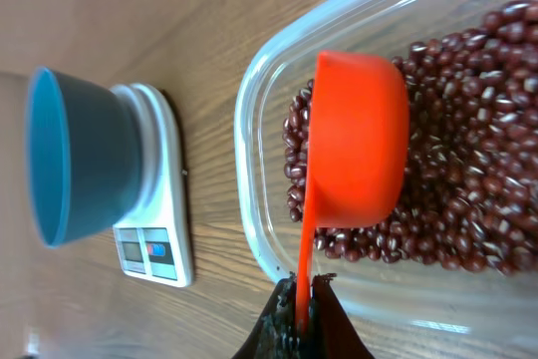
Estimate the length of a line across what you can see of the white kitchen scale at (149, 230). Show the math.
True span ≈ 21.6 cm
Opposite edges: (139, 84), (156, 282)
Span in pixels = √((156 − 139)² + (282 − 84)²) = 199 px
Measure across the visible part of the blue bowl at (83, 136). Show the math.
True span ≈ 13.8 cm
Opposite edges: (77, 79), (90, 234)
Span in pixels = √((90 − 77)² + (234 − 79)²) = 156 px
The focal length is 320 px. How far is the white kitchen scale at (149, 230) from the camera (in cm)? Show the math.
Depth = focal length × true span / span in pixels = 320 × 21.6 / 199 = 34.7 cm
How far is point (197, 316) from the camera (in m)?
0.33
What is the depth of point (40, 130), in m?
0.35
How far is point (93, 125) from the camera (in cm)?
26.6
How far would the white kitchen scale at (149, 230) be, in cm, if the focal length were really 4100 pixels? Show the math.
Depth = focal length × true span / span in pixels = 4100 × 21.6 / 199 = 445.0 cm
